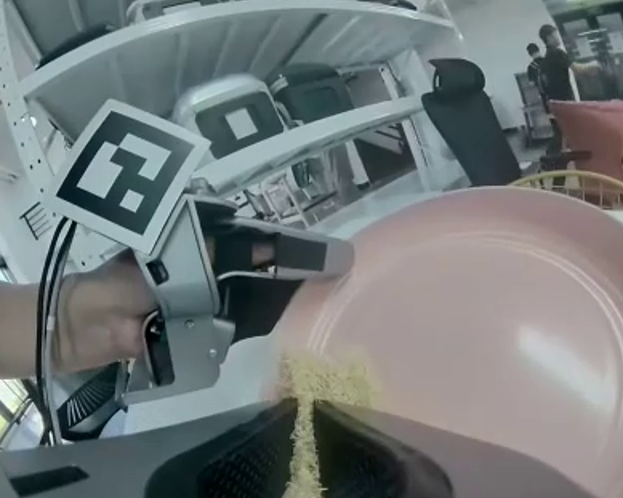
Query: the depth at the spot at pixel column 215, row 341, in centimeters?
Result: About 12.4 centimeters.
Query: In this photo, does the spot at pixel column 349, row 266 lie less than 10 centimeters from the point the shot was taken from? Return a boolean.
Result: false
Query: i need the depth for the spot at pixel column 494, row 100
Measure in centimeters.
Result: Roughly 328.6 centimeters.
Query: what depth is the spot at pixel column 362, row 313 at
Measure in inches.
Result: Its depth is about 7.3 inches.
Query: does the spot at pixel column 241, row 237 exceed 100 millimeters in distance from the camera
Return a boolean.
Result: true
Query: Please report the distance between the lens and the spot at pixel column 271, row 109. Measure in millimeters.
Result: Around 680 millimeters.
